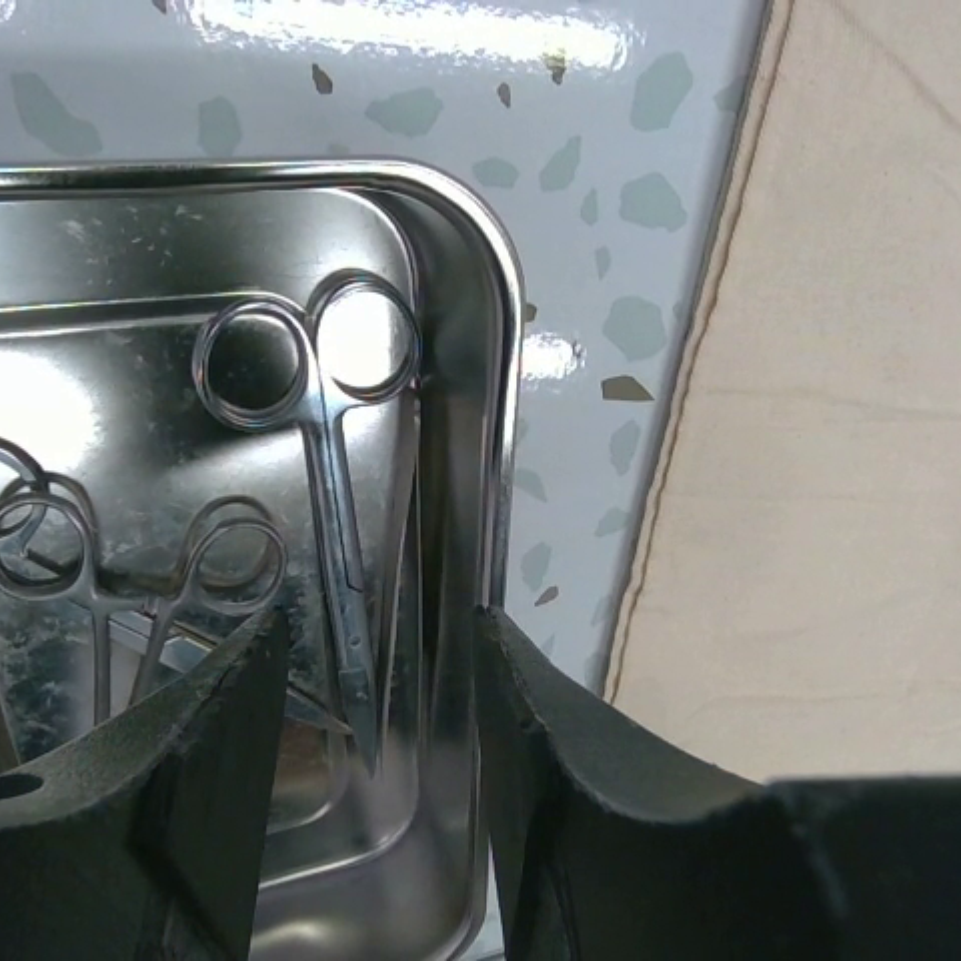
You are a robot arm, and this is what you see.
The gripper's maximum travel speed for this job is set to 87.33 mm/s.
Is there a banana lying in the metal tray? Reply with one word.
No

So if I just push forward from here, do I pass within 2.3 cm of the steel tray located at (507, 379)? Write 1 for yes and 0 for no.
0

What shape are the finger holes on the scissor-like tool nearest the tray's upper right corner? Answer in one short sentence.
The finger holes are round rings.

What forward distance along the tool axis separates the fingertips from the steel tray located at (507, 379)?
4.0 cm

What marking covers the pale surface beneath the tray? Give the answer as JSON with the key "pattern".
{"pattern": "irregular terrazzo-like flecks"}

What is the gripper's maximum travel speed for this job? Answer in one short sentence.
The maximum travel speed is 87.33 mm/s.

